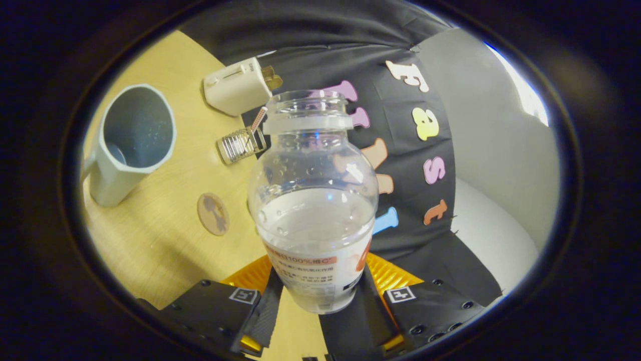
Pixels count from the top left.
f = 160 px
> Determine the distance from the surface at (444,183) to the surface at (237,87). (Unit: centimetres)
144 cm.
> Depth reading at the surface at (401,98), in centimetres?
82 cm.
> Report the depth value at the surface at (444,183). (Unit: centimetres)
107 cm.
